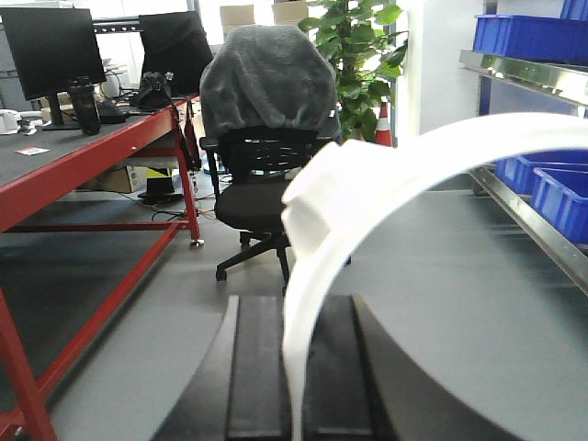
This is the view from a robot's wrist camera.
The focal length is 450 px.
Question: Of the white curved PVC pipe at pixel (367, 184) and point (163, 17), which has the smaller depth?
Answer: white curved PVC pipe at pixel (367, 184)

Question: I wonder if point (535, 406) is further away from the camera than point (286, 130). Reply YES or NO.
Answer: NO

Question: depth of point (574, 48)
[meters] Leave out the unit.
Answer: 2.0

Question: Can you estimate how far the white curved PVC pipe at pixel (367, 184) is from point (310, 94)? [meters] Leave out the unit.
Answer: 2.2

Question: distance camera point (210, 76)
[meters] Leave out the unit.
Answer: 2.2

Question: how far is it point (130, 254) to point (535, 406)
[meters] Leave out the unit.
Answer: 2.0

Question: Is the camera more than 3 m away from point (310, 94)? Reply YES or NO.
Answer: NO

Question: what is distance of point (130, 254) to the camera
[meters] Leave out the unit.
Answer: 2.5

